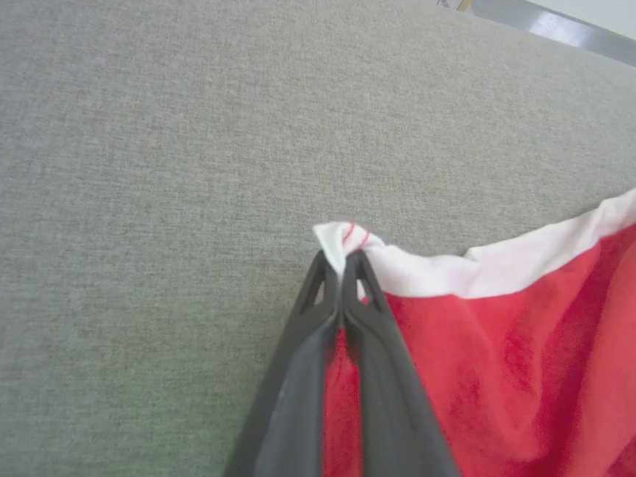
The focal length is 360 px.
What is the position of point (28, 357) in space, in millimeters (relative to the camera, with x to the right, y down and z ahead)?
(-94, 39, 115)

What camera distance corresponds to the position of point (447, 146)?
198 millimetres

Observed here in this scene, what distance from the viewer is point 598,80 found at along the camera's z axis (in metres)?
0.287

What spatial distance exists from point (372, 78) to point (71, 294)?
0.182m

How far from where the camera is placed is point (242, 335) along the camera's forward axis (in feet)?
0.438

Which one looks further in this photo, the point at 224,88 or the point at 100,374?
the point at 224,88

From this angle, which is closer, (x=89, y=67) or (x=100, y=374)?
(x=100, y=374)

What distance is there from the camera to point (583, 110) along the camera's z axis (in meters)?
0.256

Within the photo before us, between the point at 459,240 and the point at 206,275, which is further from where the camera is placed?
the point at 459,240

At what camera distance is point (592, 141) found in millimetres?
241

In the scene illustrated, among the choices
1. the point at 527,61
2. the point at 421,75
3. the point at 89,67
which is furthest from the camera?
the point at 527,61

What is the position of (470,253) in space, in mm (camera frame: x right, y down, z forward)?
(73, 7, 169)

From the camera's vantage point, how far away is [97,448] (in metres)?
0.112

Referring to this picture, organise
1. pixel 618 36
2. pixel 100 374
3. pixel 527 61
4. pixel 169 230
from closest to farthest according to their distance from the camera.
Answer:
pixel 100 374 < pixel 169 230 < pixel 527 61 < pixel 618 36

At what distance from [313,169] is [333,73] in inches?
2.69

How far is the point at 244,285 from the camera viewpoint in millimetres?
140

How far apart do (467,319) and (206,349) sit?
0.102m

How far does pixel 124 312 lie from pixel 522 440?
0.154 meters

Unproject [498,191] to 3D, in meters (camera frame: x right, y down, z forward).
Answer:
(0.100, -0.026, 0.194)

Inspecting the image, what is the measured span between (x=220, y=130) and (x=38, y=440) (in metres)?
0.132

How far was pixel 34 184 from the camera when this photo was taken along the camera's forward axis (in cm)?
13.5

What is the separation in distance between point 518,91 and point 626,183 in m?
0.096

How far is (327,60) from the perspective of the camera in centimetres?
20.3
